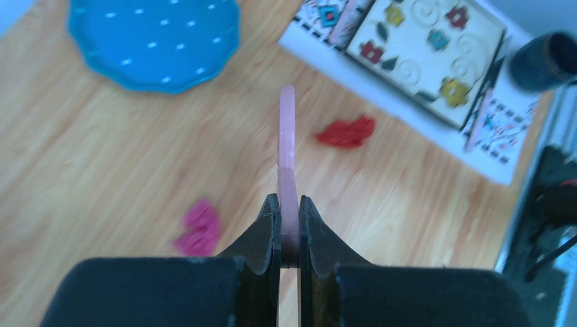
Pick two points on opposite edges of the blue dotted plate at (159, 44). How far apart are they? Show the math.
Actual size ≈ 18.0 cm
Opposite edges: (79, 46), (237, 46)
Size in the image = 237 - 79 = 158 px
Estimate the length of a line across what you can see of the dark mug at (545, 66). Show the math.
Actual size ≈ 8.0 cm
Opposite edges: (538, 38), (551, 88)
Size in the image = √((551 - 538)² + (88 - 38)²) = 52 px
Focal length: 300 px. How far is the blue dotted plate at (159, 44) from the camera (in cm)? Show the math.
Distance from the camera = focal length · actual size / size in the image = 300 · 18.0 / 158 = 34.2 cm
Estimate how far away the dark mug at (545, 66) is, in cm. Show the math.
Distance from the camera = focal length · actual size / size in the image = 300 · 8.0 / 52 = 46.2 cm
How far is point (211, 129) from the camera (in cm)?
37.2
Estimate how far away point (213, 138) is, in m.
0.371
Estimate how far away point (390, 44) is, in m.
0.432
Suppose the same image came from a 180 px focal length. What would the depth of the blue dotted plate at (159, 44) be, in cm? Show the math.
Distance from the camera = focal length · actual size / size in the image = 180 · 18.0 / 158 = 20.5 cm
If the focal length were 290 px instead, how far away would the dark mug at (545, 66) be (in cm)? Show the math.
Distance from the camera = focal length · actual size / size in the image = 290 · 8.0 / 52 = 44.6 cm
